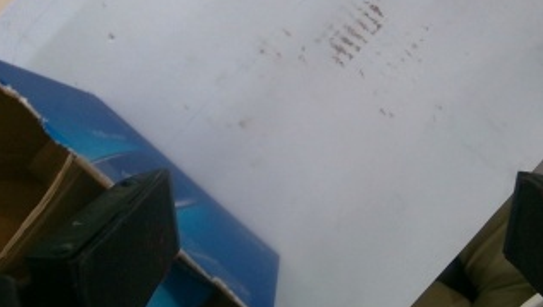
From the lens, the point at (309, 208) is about 38 cm away.
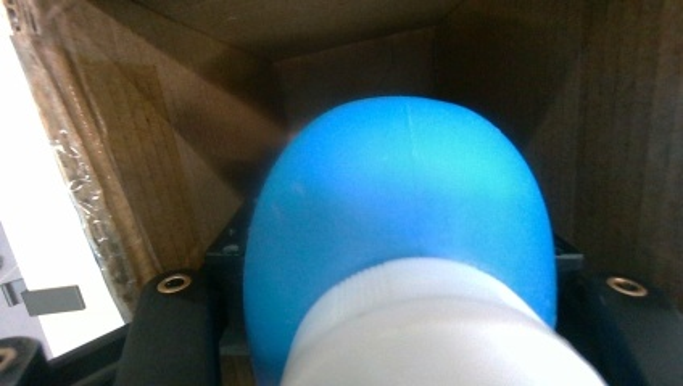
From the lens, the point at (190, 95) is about 9 cm away.
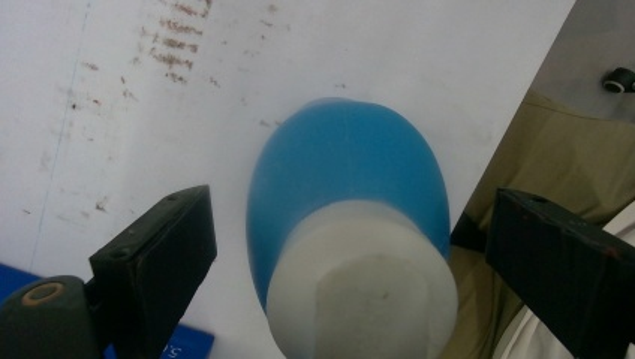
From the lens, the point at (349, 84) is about 23 cm away.
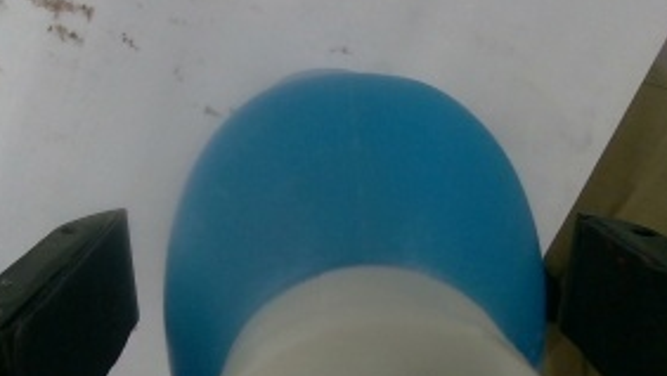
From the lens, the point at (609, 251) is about 9 cm away.
